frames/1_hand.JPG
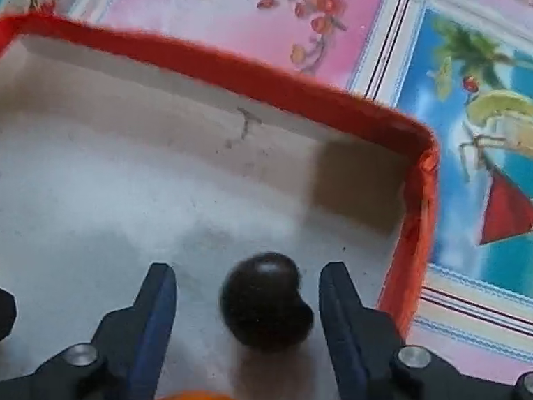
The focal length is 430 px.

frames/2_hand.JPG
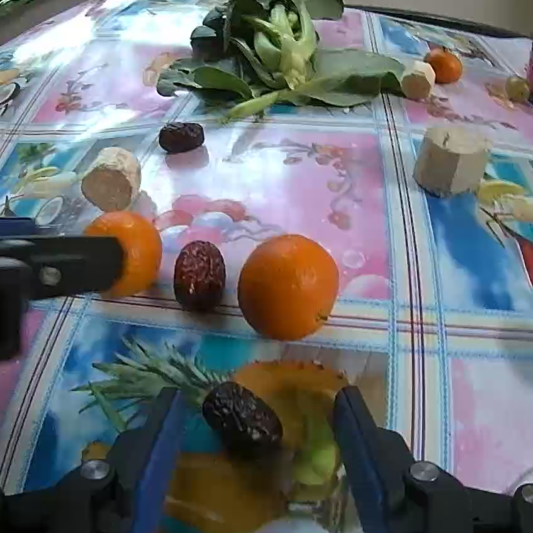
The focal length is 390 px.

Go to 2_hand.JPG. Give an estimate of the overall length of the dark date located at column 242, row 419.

Probably 26 millimeters.

